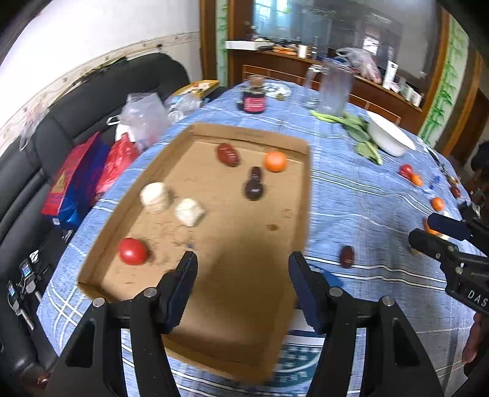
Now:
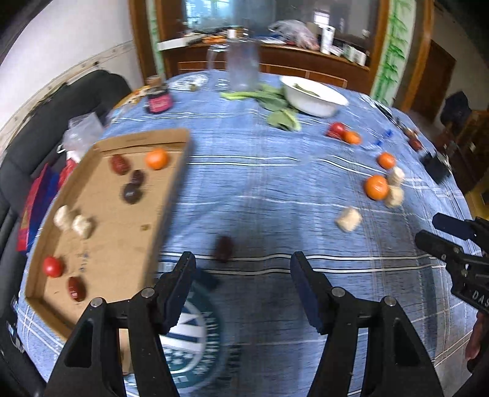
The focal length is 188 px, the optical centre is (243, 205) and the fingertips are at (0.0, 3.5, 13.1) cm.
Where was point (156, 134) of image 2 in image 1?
[272, 136]
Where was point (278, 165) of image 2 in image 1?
[372, 193]
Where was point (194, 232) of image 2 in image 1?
[324, 239]
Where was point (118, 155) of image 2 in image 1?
[227, 145]
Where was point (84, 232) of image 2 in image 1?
[194, 219]
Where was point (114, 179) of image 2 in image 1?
[220, 169]
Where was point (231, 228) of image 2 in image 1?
[350, 240]
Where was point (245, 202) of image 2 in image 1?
[360, 220]
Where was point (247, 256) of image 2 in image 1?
[360, 264]
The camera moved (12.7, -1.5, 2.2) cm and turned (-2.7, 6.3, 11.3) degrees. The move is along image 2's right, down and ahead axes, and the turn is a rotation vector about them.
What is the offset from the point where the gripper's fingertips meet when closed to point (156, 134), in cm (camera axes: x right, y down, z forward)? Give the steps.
Match in image 1: (272, 136)
Lens distortion: too large to triangulate
Depth by eye ≈ 24.8 cm
Right of the camera ≈ -13.1 cm
Down from the camera ≈ -10.7 cm
From the fingertips = (right, down, depth) - fingertips = (-13.1, -10.7, 24.8) - (0.0, 3.5, 13.1) = (-13.1, -14.2, 11.7) cm
Between the fingers? no
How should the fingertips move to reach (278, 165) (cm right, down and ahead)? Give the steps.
Match in image 1: (372, 193)
Lens distortion: too large to triangulate
Depth by eye ≈ 25.3 cm
Right of the camera = (x - centre x) * depth / focal length = (278 - 243) * 25.3 / 188 = 4.7 cm
Down from the camera = (y - centre y) * depth / focal length = (165 - 205) * 25.3 / 188 = -5.4 cm
From the fingertips = (right, down, depth) - fingertips = (4.7, -5.4, 25.3) - (0.0, 3.5, 13.1) = (4.7, -8.9, 12.2) cm
Between the fingers? no
